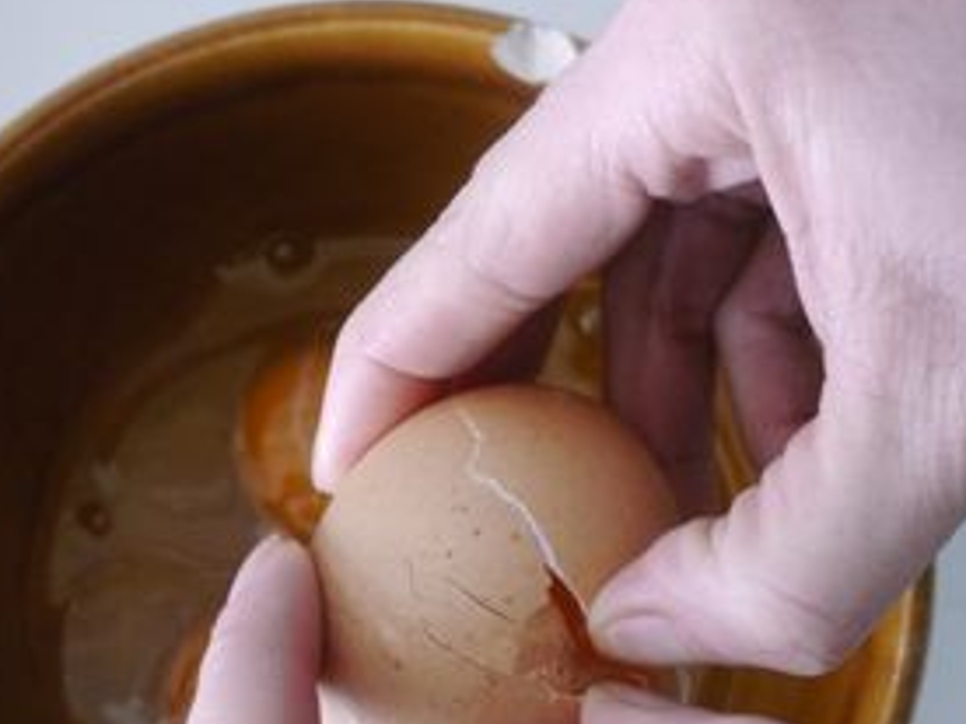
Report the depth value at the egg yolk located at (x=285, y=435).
around 14.6 in

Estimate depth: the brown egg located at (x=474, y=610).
around 12.2 in

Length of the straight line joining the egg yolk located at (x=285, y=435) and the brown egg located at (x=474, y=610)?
around 2.8 in

